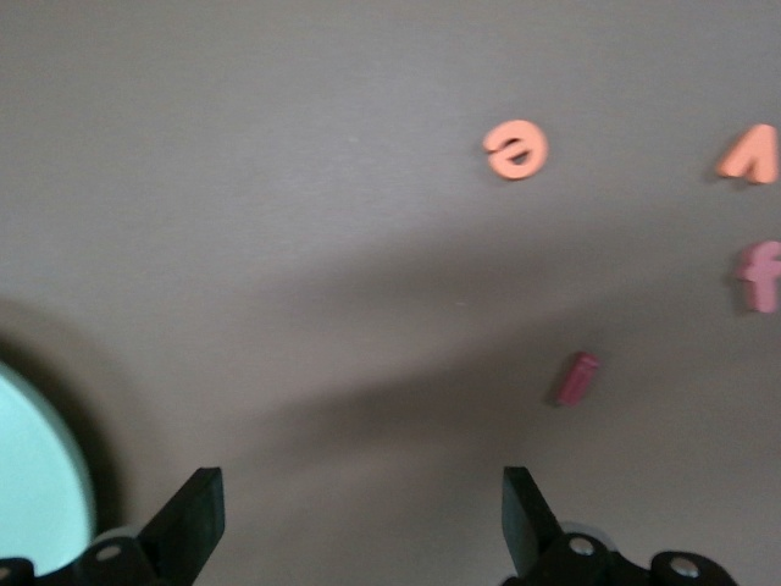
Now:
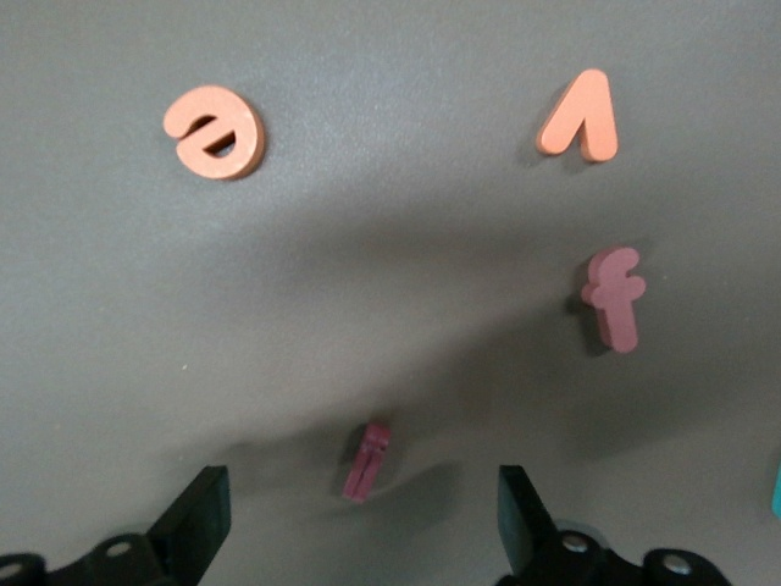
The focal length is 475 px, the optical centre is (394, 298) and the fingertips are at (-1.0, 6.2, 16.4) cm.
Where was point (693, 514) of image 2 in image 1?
out of view
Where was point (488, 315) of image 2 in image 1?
[668, 281]
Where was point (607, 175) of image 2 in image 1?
[765, 193]
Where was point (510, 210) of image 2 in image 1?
[693, 212]
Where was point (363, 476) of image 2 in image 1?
[577, 387]
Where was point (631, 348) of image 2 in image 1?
[770, 309]
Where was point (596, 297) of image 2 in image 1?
[749, 273]
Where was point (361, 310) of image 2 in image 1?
[586, 272]
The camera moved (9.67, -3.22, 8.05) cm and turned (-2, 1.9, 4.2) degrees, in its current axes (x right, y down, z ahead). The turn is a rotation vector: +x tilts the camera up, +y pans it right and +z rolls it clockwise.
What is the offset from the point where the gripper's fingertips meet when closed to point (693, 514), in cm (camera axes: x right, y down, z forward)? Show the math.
Match in image 1: out of view, so can't triangulate
Estimated depth ≈ 17.0 cm
Right of the camera ≈ 10.9 cm
Down from the camera ≈ 7.8 cm
Offset = (right, down, depth) − fingertips = (10.9, 7.8, 17.0) − (-1.0, 6.2, 16.4) = (11.9, 1.6, 0.6) cm
If I closed now, would that point be between the fingertips? no
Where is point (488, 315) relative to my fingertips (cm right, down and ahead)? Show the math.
Match in image 1: (668, 281)
Lens distortion: small
With the camera's turn undone = (668, 281) rotated by (2, -1.9, -4.2) degrees = (646, 246)
Parallax in x = 646 − 488 = 158 px
Pixels from centre = 646 − 394 = 252 px
Depth = (focal length × move right − pixels from centre × move ahead) ÷ parallax = (475 × 9.67 − 252 × 8.05) ÷ 158 = (4593.25 − 2028.6) ÷ 158 = 2564.65 ÷ 158 = 16.2 cm
Right of the camera = (x − centre x) × depth ÷ focal length = (488 − 394) × 16.2 ÷ 475 = 3.2 cm
Down from the camera = (y − centre y) × depth ÷ focal length = (315 − 298) × 16.2 ÷ 475 = 0.6 cm
Offset = (right, down, depth) − fingertips = (3.2, 0.6, 16.2) − (-1.0, 6.2, 16.4) = (4.2, -5.6, -0.2) cm
If I closed now, would that point be between the fingertips? no
